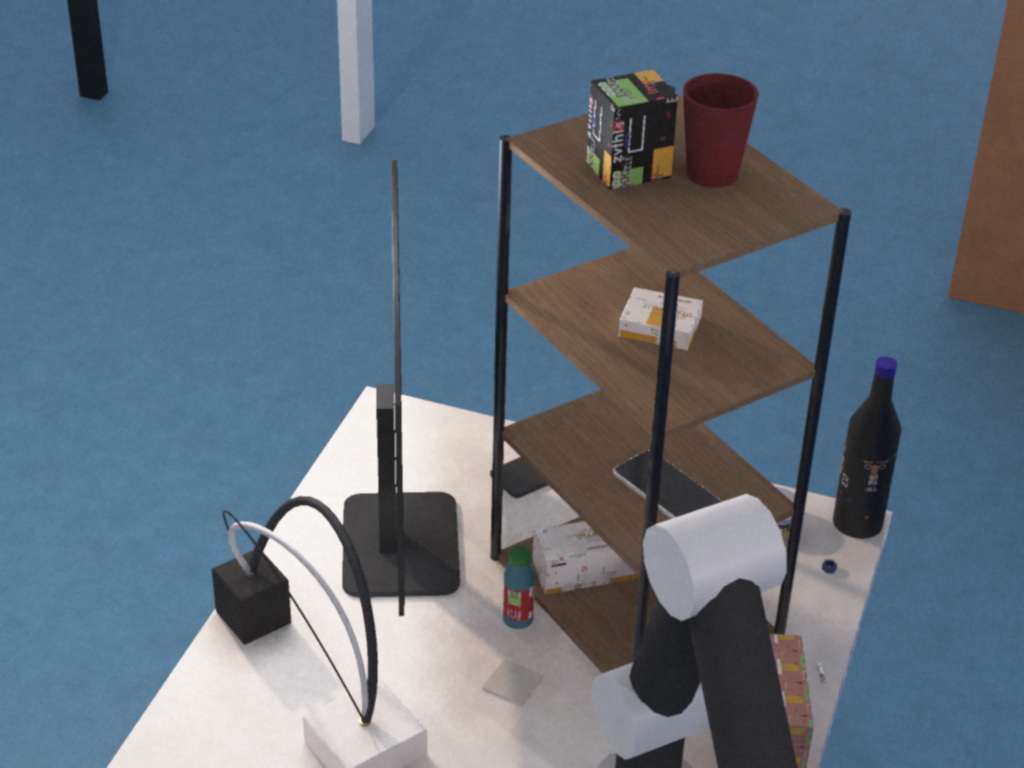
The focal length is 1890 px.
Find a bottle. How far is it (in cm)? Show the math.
Location: (869, 458)
Edge pixels: (845, 442), (896, 451)
Size in the image = sqrt((896 - 845)**2 + (451 - 442)**2) = 52 px
Actual size ~ 7.4 cm
Depth = focal length * actual size / size in the image = 1890 * 7.4 / 52 = 269.0 cm
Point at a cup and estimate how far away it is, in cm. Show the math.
Location: (717, 126)
Edge pixels: (721, 73), (721, 187)
Size in the image = 187 - 73 = 114 px
Actual size ~ 13.6 cm
Depth = focal length * actual size / size in the image = 1890 * 13.6 / 114 = 225.5 cm
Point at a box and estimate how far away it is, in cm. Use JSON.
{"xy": [648, 318], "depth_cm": 239.0}
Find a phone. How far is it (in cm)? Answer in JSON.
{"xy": [673, 486], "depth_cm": 251.8}
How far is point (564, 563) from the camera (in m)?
2.663
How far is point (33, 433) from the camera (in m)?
4.425
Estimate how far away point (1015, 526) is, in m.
4.247
